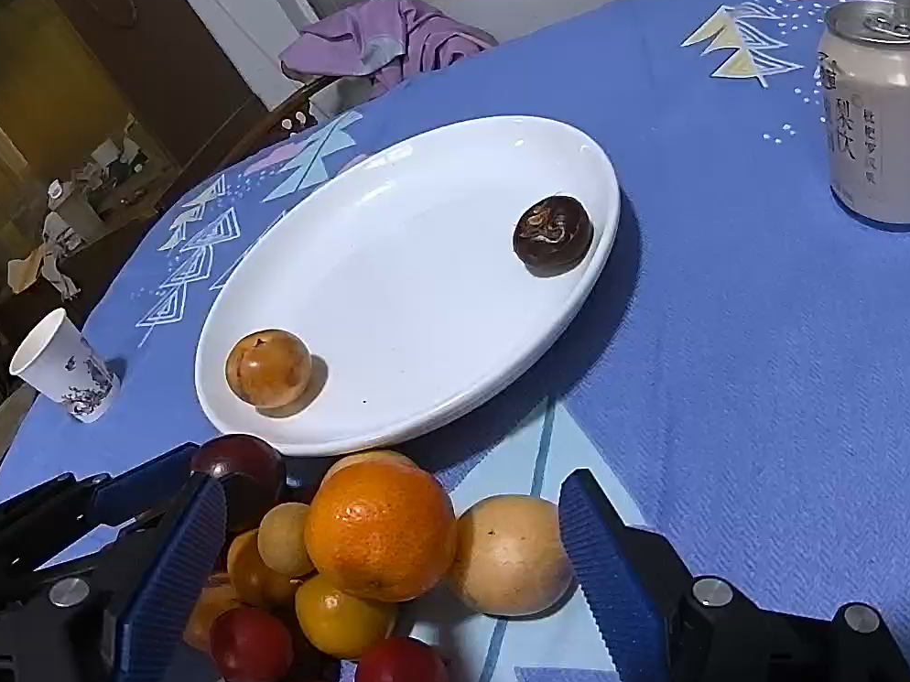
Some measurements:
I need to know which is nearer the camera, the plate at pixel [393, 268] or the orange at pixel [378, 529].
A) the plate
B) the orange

B)

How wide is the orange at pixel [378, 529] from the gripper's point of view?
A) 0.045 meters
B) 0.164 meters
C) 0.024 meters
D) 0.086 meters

A)

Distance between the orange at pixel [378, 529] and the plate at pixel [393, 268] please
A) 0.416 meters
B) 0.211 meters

B)

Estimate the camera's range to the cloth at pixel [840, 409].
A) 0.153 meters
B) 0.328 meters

A)

